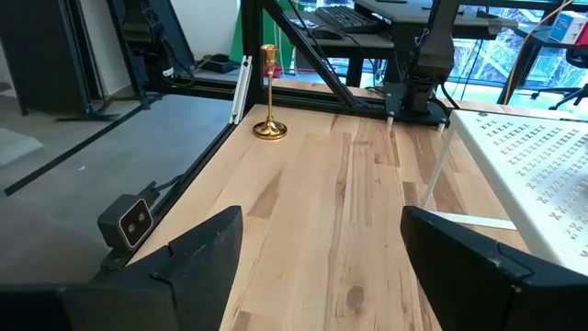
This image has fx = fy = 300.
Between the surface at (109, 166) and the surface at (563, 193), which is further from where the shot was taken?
The surface at (109, 166).
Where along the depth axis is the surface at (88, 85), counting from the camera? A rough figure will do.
8 feet.
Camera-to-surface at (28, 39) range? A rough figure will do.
7 feet.
